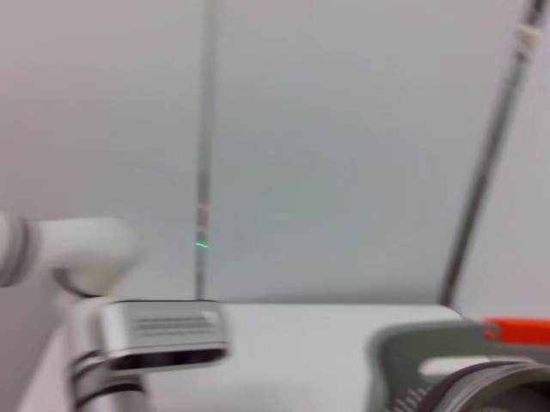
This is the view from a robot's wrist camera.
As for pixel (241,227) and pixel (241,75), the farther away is pixel (241,227).
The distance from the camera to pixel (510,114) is 67.9 cm.
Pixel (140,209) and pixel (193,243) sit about 8.9 cm from each other.
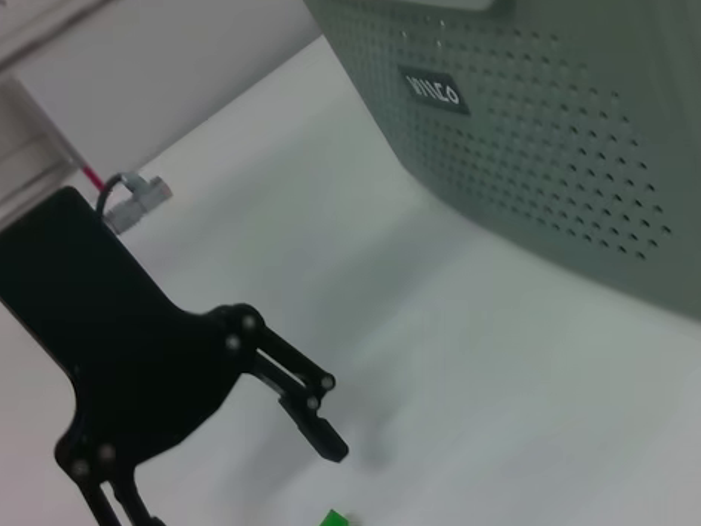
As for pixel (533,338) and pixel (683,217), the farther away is pixel (533,338).
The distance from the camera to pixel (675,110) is 28.9 cm.
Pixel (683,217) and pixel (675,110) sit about 5.2 cm from each other.
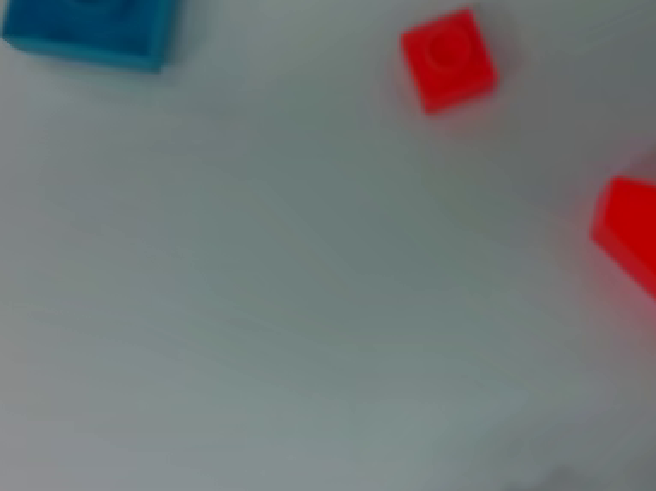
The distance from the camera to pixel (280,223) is 22.0 cm.
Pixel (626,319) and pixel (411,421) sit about 4.9 cm from each other.
